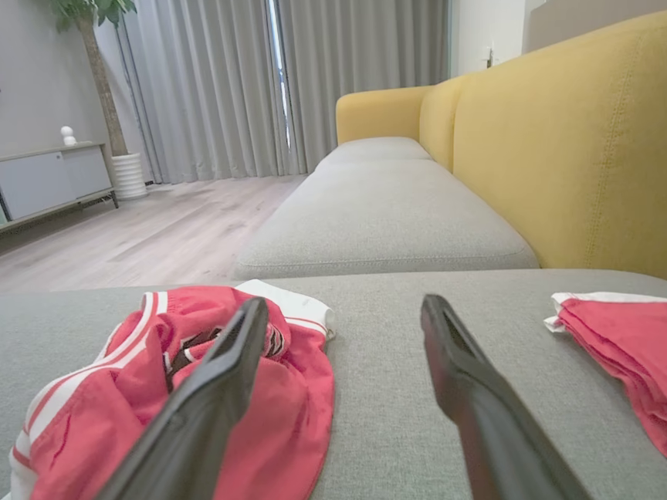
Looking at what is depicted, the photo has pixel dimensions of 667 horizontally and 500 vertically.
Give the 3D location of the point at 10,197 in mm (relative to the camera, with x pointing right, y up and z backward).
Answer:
(-1779, 292, -2090)

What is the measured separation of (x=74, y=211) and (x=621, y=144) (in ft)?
11.377

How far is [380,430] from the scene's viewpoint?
23.6cm

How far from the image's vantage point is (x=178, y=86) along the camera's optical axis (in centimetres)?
371.3

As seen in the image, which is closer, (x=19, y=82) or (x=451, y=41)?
(x=19, y=82)

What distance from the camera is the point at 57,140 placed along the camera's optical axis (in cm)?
287.7

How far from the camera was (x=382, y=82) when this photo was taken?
352.2 cm

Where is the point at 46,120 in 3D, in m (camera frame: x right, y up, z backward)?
(-2.074, 0.935, -2.786)

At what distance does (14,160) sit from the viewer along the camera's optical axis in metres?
2.121

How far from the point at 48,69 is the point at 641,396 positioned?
3.738 meters

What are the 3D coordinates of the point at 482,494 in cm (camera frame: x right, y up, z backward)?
(2.7, -4.4, -6.5)

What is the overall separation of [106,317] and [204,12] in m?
3.867

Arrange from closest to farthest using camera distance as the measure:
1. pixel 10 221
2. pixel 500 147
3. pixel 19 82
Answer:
pixel 500 147 < pixel 10 221 < pixel 19 82

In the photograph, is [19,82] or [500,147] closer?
[500,147]

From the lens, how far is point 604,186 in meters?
0.543

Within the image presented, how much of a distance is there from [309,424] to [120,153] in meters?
3.649

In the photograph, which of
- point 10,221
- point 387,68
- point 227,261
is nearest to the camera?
point 227,261

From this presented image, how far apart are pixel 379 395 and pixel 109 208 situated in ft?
10.829

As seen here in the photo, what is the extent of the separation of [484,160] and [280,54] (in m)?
3.024

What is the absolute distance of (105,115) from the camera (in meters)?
3.145

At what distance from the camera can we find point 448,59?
3.347 m

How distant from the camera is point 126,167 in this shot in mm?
3172

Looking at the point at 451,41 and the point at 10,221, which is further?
the point at 451,41
